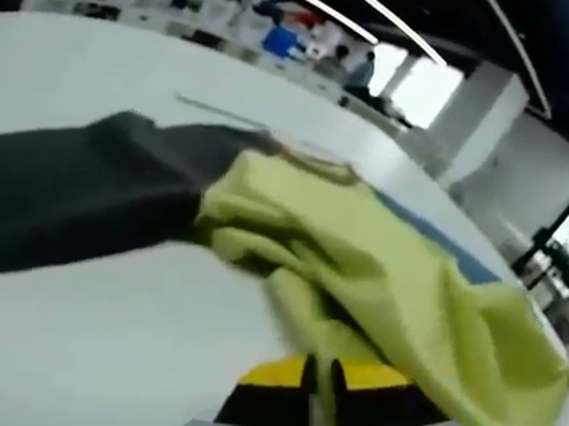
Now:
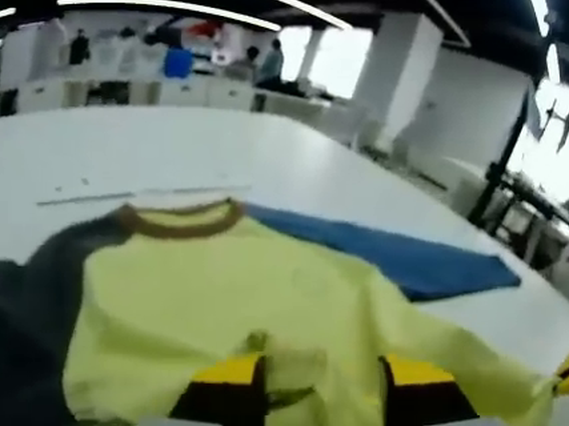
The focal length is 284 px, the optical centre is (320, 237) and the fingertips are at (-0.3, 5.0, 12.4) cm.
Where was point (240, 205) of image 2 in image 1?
[356, 174]
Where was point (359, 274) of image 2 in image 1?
[440, 257]
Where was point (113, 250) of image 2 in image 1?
[262, 157]
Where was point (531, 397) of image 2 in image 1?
[556, 373]
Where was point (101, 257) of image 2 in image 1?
[253, 156]
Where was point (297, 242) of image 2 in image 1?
[397, 218]
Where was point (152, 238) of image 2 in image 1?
[291, 164]
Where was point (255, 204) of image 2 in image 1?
[363, 178]
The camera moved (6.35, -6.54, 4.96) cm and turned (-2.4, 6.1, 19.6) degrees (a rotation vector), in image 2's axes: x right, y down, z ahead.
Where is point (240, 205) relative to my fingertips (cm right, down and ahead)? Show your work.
Same point in image 1: (356, 174)
Lens distortion: small
With the camera's turn undone = (356, 174) rotated by (2.4, -6.1, -19.6) degrees = (301, 158)
Disparity in x = 301 − 240 = 61 px
Pixels from centre = 301 − 320 = -19 px
Depth = (focal length × move right − pixels from centre × move ahead) ÷ disparity = (284 × 6.35 − (-19) × 4.96) ÷ 61 = (1803.4 − (-94.24)) ÷ 61 = 1897.64 ÷ 61 = 31.1 cm
Right of the camera ≈ -9.0 cm
Down from the camera ≈ -3.6 cm
Offset = (right, down, depth) − fingertips = (-9.0, -3.6, 31.1) − (-0.3, 5.0, 12.4) = (-8.7, -8.6, 18.7) cm
Would closing now pinch that exact spot? no
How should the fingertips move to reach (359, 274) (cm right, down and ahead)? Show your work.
Same point in image 1: (440, 257)
Lens distortion: small
With the camera's turn undone = (440, 257) rotated by (2.4, -6.1, -19.6) degrees = (404, 210)
Disparity in y = 210 − 274 = -64 px
Pixels from centre = 210 − 237 = -27 px
Depth = (focal length × move down − pixels from centre × move ahead) ÷ disparity = (284 × (-6.54) − (-27) × 4.96) ÷ (-64) = (-1857.36 − (-133.92)) ÷ (-64) = -1723.44 ÷ (-64) = 26.9 cm
Right of the camera = (x − centre x) × depth ÷ focal length = (359 − 320) × 26.9 ÷ 284 = 3.7 cm
Down from the camera = (y − centre y) × depth ÷ focal length = (274 − 237) × 26.9 ÷ 284 = 3.5 cm
Offset = (right, down, depth) − fingertips = (3.7, 3.5, 26.9) − (-0.3, 5.0, 12.4) = (4.0, -1.5, 14.5) cm
Would closing now pinch that exact spot? no
